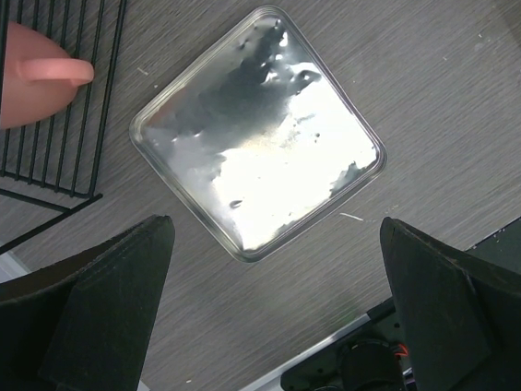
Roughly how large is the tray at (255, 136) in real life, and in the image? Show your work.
Real size ≈ 19.1 cm
Edges: (195, 61), (321, 218)
Size in pixels = √((321 − 195)² + (218 − 61)²) = 201 px
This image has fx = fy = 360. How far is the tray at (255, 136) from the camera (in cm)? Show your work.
Depth = focal length × real size / size in pixels = 360 × 19.1 / 201 = 34.2 cm
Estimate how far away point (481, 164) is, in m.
0.344
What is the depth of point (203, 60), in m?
0.327
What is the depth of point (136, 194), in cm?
36.3
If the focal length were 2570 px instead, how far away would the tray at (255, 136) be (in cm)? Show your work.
Depth = focal length × real size / size in pixels = 2570 × 19.1 / 201 = 244.2 cm
